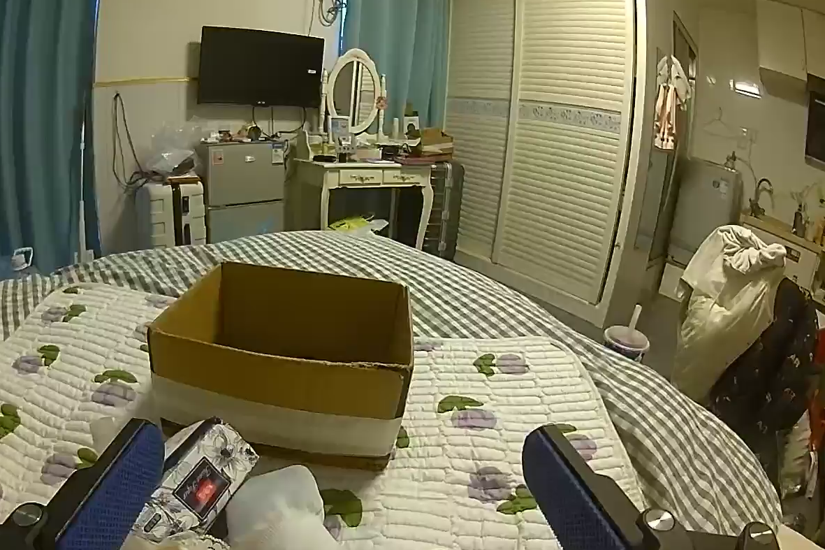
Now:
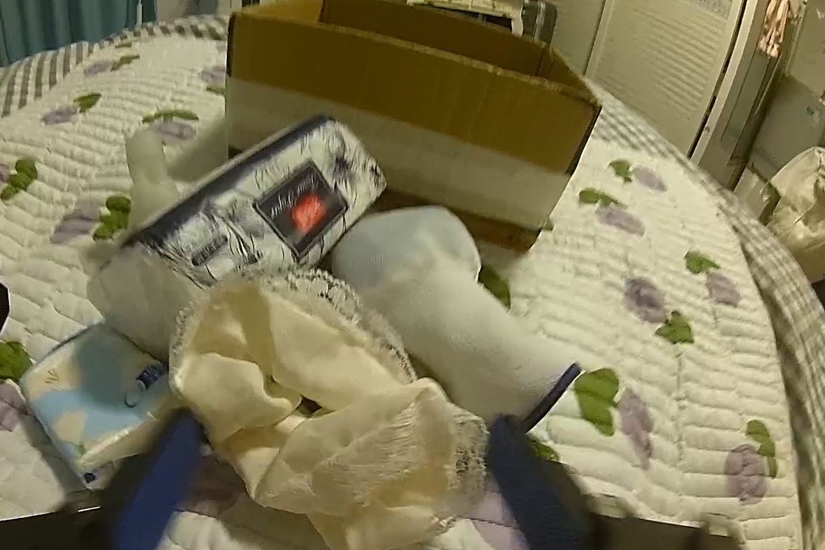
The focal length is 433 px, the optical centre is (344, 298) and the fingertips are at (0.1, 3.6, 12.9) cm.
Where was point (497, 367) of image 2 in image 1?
out of view
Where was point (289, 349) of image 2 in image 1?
out of view
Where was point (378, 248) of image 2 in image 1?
[250, 508]
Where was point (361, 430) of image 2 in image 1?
out of view
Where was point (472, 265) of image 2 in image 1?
[313, 509]
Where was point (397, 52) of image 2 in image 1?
[260, 360]
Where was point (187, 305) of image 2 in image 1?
out of view
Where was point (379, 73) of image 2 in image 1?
[251, 377]
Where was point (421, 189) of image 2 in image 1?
[293, 444]
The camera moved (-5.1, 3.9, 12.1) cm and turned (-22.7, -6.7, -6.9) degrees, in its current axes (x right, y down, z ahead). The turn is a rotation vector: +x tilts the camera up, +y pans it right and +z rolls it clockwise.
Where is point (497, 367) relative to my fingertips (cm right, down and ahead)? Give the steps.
Same point in image 1: out of view, so can't triangulate
Depth by eye ≈ 13.1 cm
Right of the camera ≈ 4.9 cm
Down from the camera ≈ 2.2 cm
Offset = (right, down, depth) − fingertips = (4.9, 2.2, 13.1) − (0.1, 3.6, 12.9) = (4.8, -1.4, 0.2) cm
Between the fingers? maybe
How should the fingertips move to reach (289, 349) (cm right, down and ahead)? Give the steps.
Same point in image 1: out of view, so can't triangulate
Depth by eye ≈ 11.2 cm
Right of the camera = (x − centre x) × depth ÷ focal length = (289 − 344) × 11.2 ÷ 433 = -1.4 cm
Down from the camera = (y − centre y) × depth ÷ focal length = (349 − 298) × 11.2 ÷ 433 = 1.3 cm
Offset = (right, down, depth) − fingertips = (-1.4, 1.3, 11.2) − (0.1, 3.6, 12.9) = (-1.5, -2.3, -1.7) cm
Between the fingers? no
